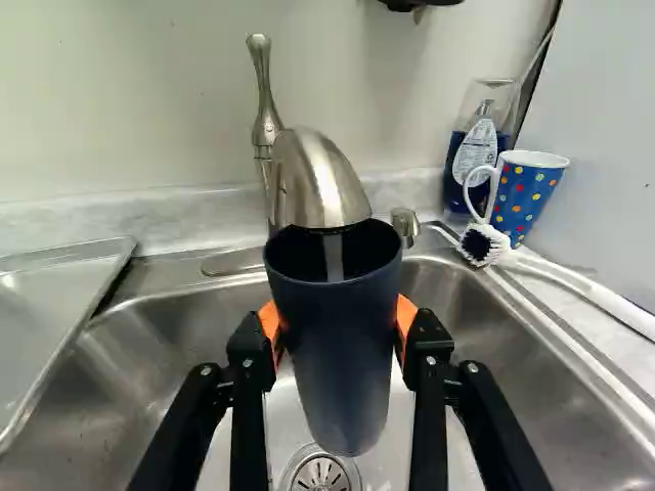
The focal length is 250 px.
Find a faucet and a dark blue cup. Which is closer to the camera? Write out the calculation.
Faucet: pixel (312, 186), depth ≈ 14.3 cm
Dark blue cup: pixel (526, 176), depth ≈ 33.7 cm
Depths: 14.3 < 33.7
Closer: faucet
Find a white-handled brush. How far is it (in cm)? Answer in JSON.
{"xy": [485, 246], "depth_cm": 35.4}
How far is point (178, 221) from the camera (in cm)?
40.6
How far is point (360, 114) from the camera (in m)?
0.404
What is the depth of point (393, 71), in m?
0.380
